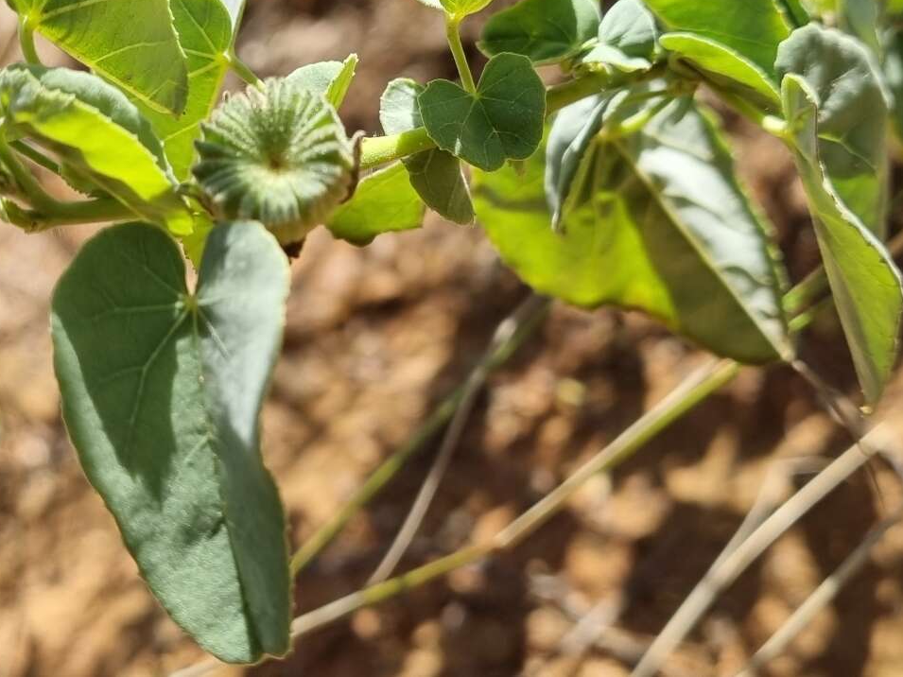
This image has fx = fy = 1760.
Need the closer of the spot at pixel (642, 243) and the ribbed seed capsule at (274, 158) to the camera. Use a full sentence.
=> Of the spot at pixel (642, 243) and the ribbed seed capsule at (274, 158), the shallower in depth is the ribbed seed capsule at (274, 158).
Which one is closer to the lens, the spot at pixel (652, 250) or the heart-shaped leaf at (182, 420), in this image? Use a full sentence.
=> Looking at the spot at pixel (652, 250) and the heart-shaped leaf at (182, 420), the camera sits closer to the heart-shaped leaf at (182, 420).
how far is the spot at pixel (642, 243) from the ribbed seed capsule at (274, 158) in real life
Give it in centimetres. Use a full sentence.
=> The distance of the ribbed seed capsule at (274, 158) from the spot at pixel (642, 243) is about 7.0 cm.
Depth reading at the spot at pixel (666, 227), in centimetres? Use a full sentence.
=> The spot at pixel (666, 227) has a depth from the camera of 19.6 cm.
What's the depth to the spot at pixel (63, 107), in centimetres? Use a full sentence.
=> The spot at pixel (63, 107) sits 13.1 cm from the camera.
